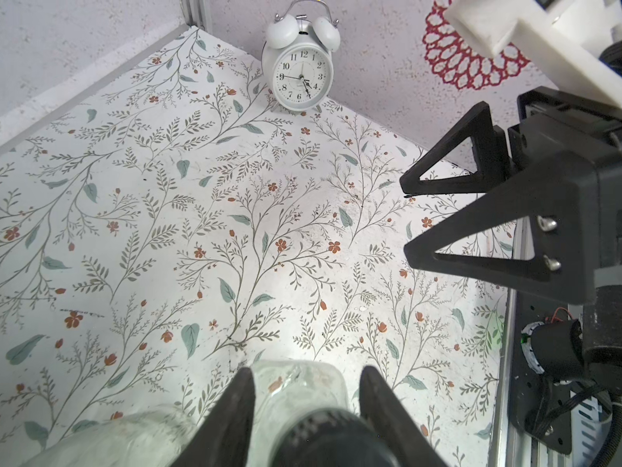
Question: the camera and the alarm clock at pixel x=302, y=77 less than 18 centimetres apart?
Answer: nope

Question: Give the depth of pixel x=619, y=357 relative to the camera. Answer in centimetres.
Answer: 25.3 centimetres

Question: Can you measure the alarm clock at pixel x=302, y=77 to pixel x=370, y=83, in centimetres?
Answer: 16.3 centimetres

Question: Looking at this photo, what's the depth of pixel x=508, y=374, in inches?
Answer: 13.2 inches

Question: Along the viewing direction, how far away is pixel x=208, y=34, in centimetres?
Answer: 51.1 centimetres

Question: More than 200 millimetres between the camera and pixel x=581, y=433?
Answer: yep

